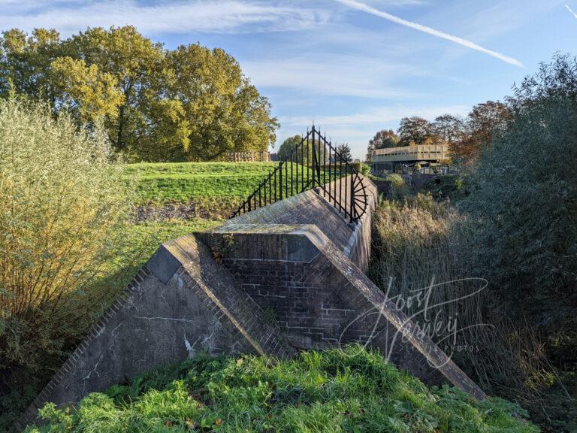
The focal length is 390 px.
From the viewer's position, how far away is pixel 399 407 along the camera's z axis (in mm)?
3293

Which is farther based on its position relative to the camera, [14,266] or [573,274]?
[573,274]

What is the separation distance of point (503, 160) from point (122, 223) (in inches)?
286

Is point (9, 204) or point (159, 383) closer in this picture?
point (159, 383)

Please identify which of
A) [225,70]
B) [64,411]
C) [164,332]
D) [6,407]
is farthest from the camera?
[225,70]

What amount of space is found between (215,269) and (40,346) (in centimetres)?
289

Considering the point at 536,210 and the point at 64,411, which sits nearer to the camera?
the point at 64,411

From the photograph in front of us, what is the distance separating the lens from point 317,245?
4648 mm

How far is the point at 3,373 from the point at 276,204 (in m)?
5.06

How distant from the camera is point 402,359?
442 cm

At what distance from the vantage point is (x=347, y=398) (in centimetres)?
343

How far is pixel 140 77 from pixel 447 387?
103ft

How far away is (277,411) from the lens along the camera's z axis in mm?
3309

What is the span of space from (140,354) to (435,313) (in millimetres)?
5159

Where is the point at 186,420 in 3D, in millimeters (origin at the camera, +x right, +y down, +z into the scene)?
(-857, 1718, 3248)

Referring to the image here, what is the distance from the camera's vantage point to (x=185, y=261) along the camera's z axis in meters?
4.42

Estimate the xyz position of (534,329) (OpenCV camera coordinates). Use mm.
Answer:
(4404, 2024, 6902)

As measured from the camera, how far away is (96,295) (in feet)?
20.2

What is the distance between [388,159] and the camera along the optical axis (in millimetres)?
51844

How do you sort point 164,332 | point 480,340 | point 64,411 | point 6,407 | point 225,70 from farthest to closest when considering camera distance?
point 225,70 > point 480,340 > point 6,407 > point 164,332 > point 64,411

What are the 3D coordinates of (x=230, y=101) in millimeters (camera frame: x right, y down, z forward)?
(-4713, -9336, 31219)

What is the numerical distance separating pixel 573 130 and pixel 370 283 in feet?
16.0

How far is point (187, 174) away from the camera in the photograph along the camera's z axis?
20516 mm
